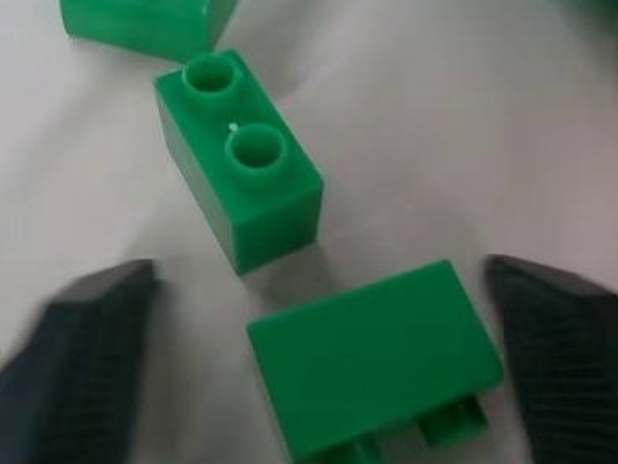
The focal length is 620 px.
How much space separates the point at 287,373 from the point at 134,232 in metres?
0.04

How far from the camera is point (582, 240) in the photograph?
11.2cm

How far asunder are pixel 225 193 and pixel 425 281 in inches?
1.29

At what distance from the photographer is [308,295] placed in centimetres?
10.8

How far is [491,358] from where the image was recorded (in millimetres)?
87

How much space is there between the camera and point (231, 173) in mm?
95

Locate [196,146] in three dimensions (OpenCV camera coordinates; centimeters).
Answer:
(-1.8, -1.4, 9.8)

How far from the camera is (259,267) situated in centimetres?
10.9

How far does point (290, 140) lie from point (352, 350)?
3.5cm

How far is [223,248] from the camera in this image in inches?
4.32

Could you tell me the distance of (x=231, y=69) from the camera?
0.338 ft

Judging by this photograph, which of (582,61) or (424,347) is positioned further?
(582,61)

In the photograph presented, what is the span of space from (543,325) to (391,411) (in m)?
0.02

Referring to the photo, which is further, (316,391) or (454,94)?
(454,94)

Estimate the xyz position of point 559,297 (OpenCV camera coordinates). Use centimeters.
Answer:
(3.2, 0.8, 8.0)

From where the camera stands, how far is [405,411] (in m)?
0.08

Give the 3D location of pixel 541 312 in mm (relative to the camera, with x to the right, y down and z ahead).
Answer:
(31, 11, 83)

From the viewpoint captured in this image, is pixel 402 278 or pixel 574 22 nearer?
pixel 402 278

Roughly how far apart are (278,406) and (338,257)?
0.04 m

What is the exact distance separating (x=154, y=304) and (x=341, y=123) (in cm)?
5.0

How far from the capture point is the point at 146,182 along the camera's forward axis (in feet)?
0.38
